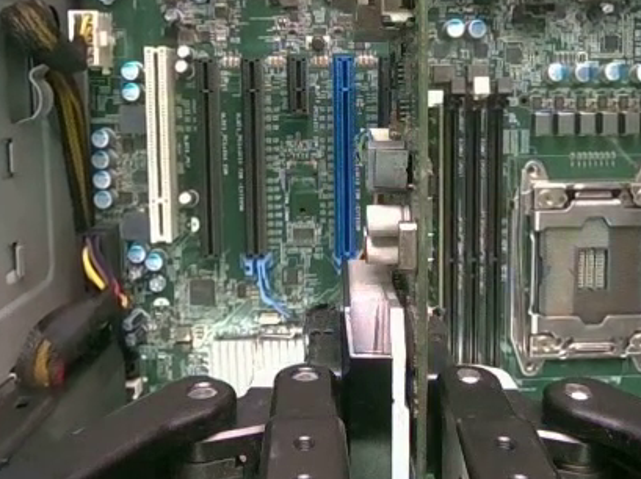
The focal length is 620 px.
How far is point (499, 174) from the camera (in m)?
0.28
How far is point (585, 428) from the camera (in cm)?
9.5
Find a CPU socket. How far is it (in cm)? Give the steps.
Position in the image: (593, 255)
Edges: (590, 182), (590, 357)
Span in the image = 357 - 182 = 175 px
Physical span ~ 8.3 cm
Depth = focal length * physical span / span in the image = 620 * 8.3 / 175 = 29.4 cm
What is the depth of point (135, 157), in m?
0.28
